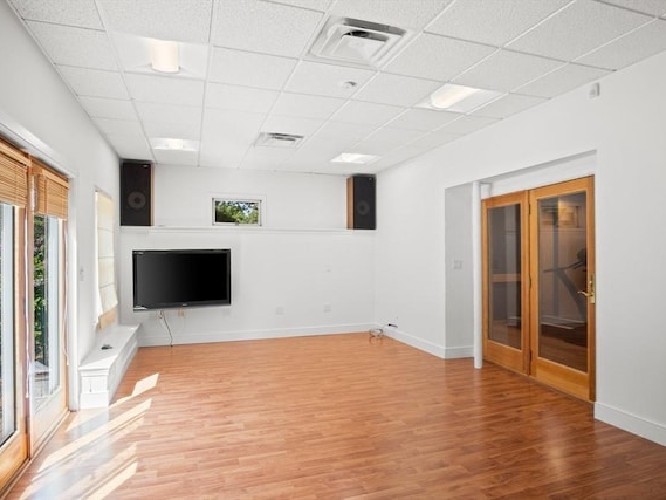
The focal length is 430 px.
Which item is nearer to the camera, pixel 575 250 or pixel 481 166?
pixel 575 250

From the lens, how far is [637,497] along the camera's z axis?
8.00ft

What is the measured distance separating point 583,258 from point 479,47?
230 cm

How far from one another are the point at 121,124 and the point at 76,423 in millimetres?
3010

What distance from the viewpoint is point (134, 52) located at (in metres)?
3.03

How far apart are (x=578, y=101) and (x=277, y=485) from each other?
3830 millimetres

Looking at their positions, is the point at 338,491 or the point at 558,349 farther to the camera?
the point at 558,349

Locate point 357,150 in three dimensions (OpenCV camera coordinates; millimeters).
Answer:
(336, -1360, 5836)

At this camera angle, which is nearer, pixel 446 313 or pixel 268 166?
pixel 446 313

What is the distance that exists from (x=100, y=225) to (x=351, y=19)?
12.4 ft

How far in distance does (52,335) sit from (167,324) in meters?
3.00

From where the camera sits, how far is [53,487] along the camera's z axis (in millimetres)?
2539

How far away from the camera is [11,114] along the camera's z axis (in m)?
2.43

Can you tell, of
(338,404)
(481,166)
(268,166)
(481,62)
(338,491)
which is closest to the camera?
(338,491)

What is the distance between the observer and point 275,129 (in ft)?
15.9

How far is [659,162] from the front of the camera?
3.10 m

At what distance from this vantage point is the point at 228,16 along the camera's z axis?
8.40ft

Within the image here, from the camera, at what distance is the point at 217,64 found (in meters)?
3.19

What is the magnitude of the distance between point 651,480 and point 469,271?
10.9 ft

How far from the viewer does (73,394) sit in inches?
148

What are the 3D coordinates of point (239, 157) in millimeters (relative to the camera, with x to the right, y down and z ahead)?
(-1357, -1340, 6186)

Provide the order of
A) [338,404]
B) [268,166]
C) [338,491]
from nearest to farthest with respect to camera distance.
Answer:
[338,491] → [338,404] → [268,166]

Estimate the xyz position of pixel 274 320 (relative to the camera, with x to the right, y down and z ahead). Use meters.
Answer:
(-0.98, 1.17, 7.13)
